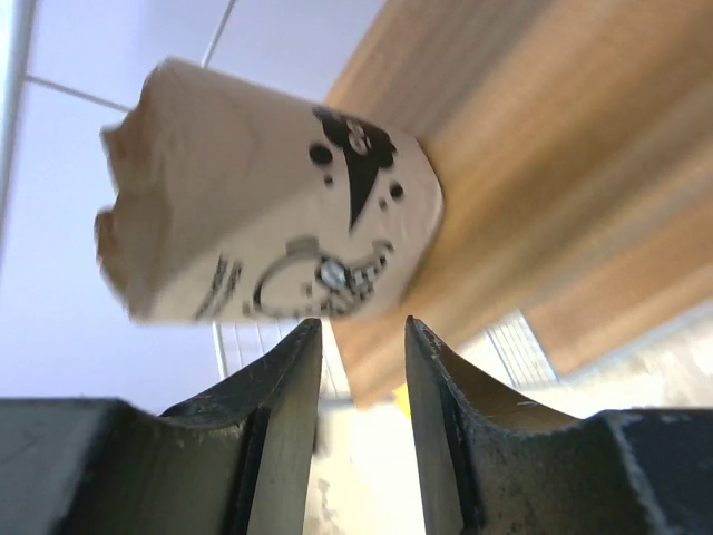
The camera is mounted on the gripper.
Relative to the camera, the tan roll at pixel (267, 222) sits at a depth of 14.4 cm.
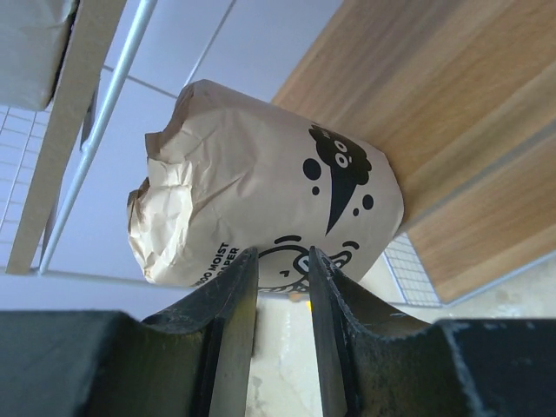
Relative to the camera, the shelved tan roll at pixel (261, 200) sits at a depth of 14.2 cm.
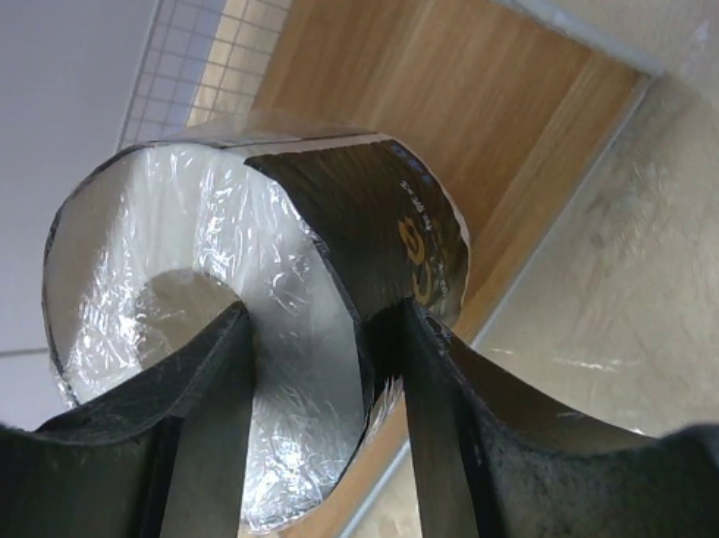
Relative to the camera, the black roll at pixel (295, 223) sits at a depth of 12.0 cm.
